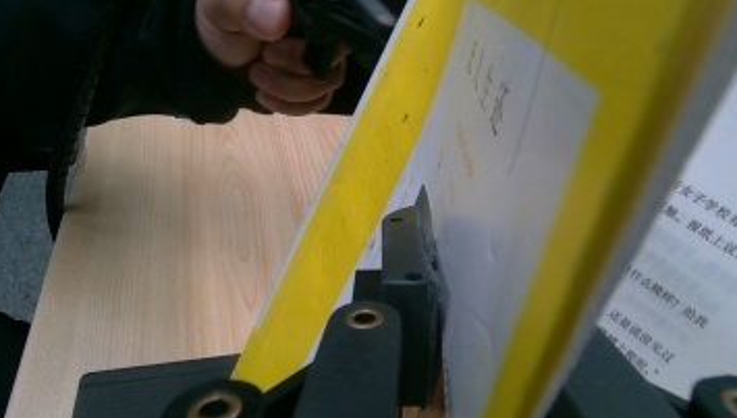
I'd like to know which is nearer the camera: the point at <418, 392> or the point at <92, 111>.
The point at <418, 392>.
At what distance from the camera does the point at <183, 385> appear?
Approximately 0.22 meters.
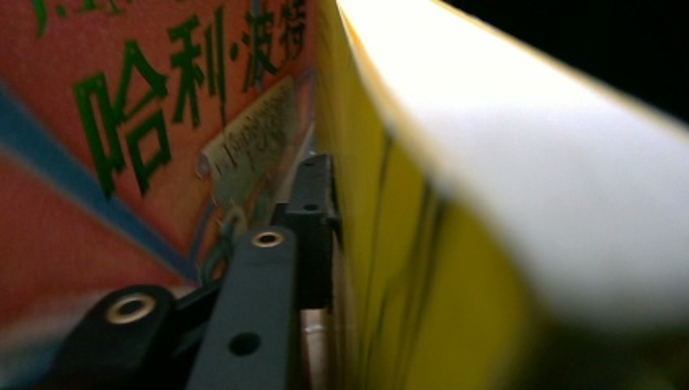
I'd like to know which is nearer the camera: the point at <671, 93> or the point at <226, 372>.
The point at <226, 372>.
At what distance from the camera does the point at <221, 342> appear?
Approximately 0.05 meters.
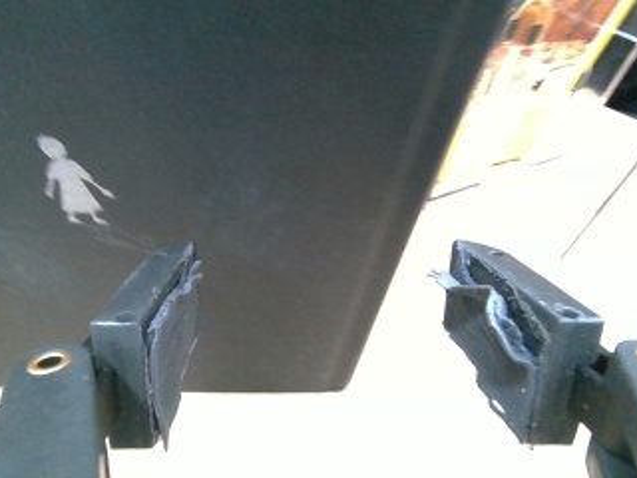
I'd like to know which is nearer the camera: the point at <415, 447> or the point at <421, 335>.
The point at <415, 447>.
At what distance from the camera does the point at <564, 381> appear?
Approximately 0.07 meters.
